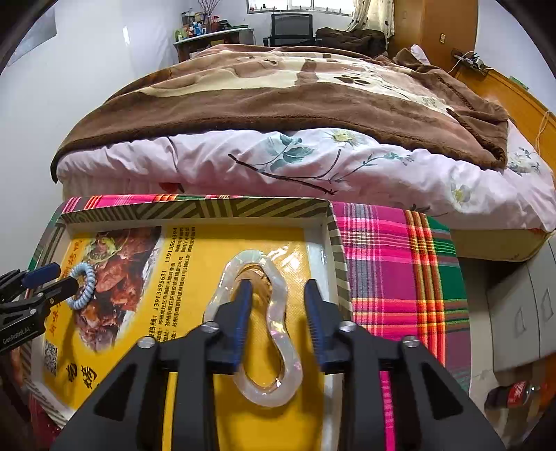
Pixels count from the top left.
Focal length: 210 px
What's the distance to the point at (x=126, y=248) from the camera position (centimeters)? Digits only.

17.4

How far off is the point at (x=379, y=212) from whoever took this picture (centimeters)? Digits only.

19.2

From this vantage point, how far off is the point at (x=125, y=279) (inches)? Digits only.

6.1

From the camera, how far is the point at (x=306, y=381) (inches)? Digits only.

4.5

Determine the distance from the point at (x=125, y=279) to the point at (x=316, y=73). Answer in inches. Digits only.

35.0

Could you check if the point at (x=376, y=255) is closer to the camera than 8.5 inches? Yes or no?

Yes.

